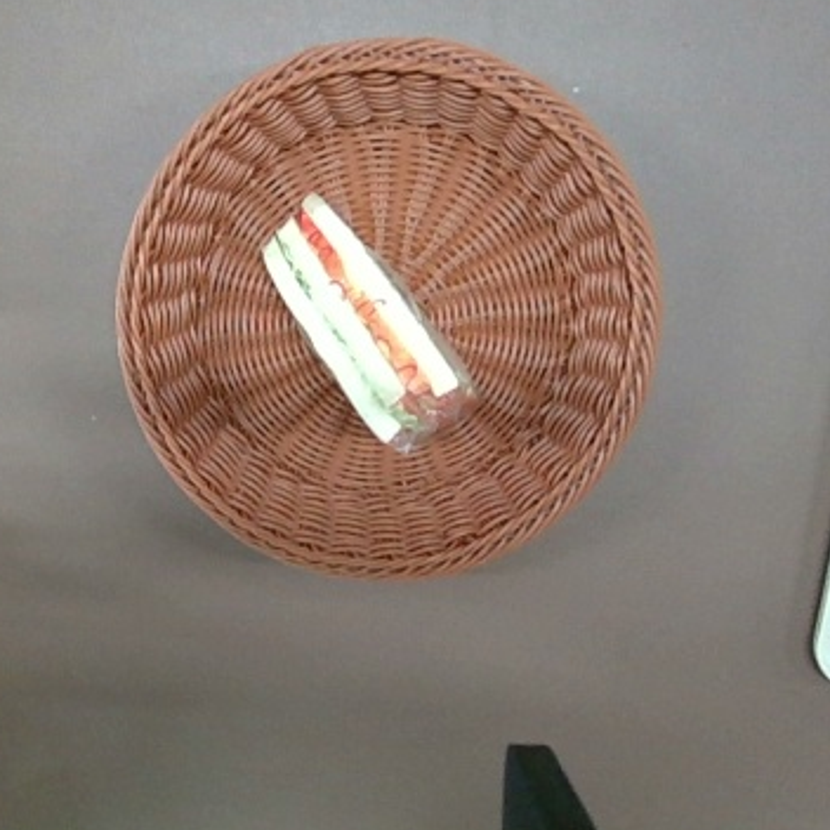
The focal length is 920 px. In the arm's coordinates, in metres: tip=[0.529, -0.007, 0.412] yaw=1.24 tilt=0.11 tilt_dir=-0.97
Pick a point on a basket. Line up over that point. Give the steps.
Basket: pixel (453, 159)
Where the gripper would land: (331, 383)
Error right in the image ≈ 0.068 m
Error up in the image ≈ 0.127 m
Image right, in the arm's axes = (cos(yaw), sin(yaw)) = (cos(1.24), sin(1.24)) = (0.325, 0.946)
Image up, in the arm's axes = (-sin(yaw), cos(yaw)) = (-0.946, 0.325)
Move = error right × image right + error up × image up = 0.068 × (0.325, 0.946) + 0.127 × (-0.946, 0.325) = (-0.098, 0.106) m
Goal = tip + move = (0.529, -0.007) + (-0.098, 0.106) = (0.431, 0.099) m
Distance to move = √((-0.098)² + 0.106²) = 0.144 m
Lined up to begin with (within 0.02 m)? 0.144 ≥ 0.02, so no
